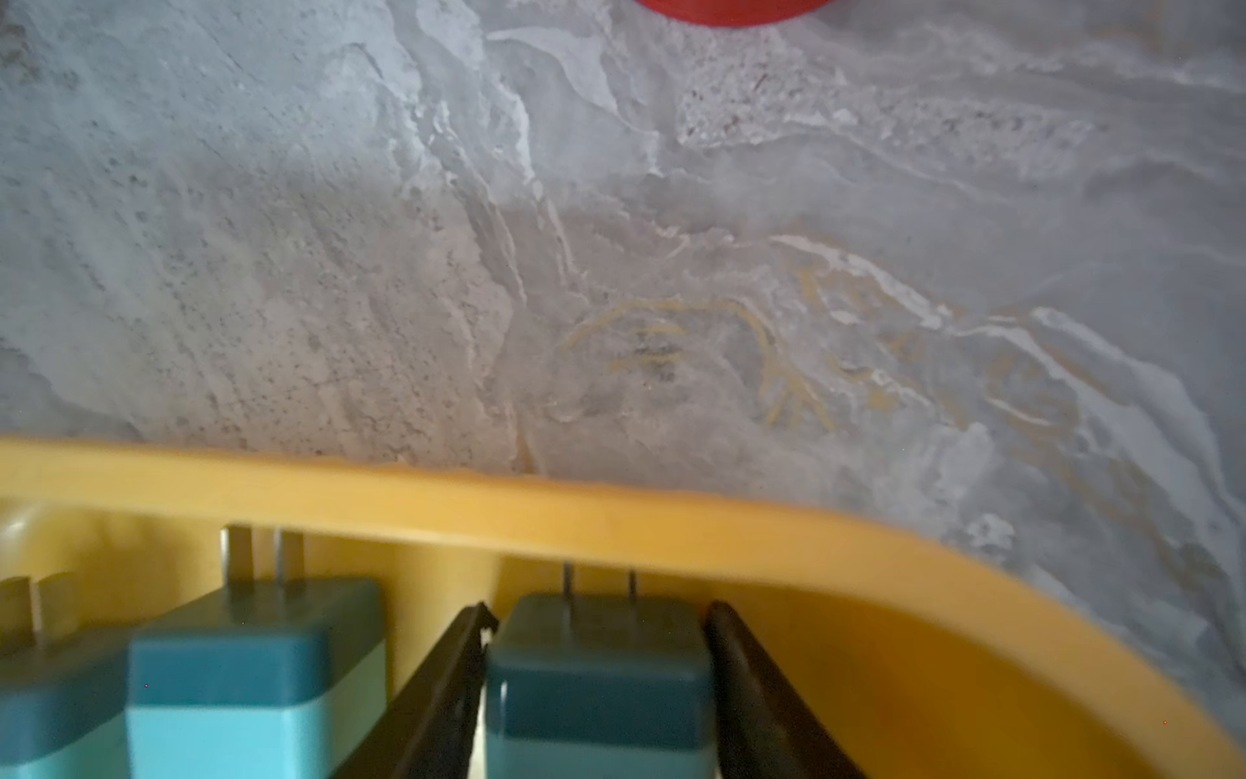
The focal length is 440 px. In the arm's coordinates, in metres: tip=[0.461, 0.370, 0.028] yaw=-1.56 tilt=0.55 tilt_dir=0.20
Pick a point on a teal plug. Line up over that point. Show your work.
Teal plug: at (601, 674)
Where the gripper would land: (606, 634)
Gap right in the picture ≈ 0.002 m
Gap up in the picture ≈ 0.004 m
Picture right, in the arm's axes = (cos(yaw), sin(yaw)) = (cos(-1.56), sin(-1.56)) = (0.011, -1.000)
Picture up, in the arm's axes = (-sin(yaw), cos(yaw)) = (1.000, 0.011)
Move = gap right · picture right + gap up · picture up = 0.002 · (0.011, -1.000) + 0.004 · (1.000, 0.011) = (0.004, -0.002) m
Goal = tip + move = (0.461, 0.370) + (0.004, -0.002) = (0.465, 0.368) m
Distance to move = √(0.004² + (-0.002)²) = 0.004 m
Lined up to begin with (within 0.02 m)? 0.004 < 0.02, so yes
